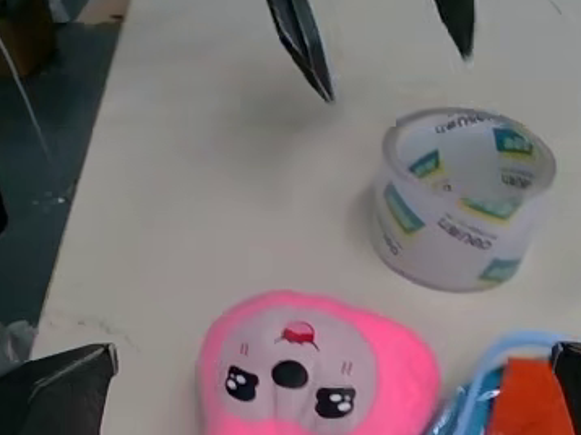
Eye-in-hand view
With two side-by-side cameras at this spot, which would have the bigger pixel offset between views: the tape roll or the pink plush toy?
The pink plush toy
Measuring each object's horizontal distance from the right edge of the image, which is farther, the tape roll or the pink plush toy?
The pink plush toy
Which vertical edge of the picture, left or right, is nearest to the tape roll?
Right
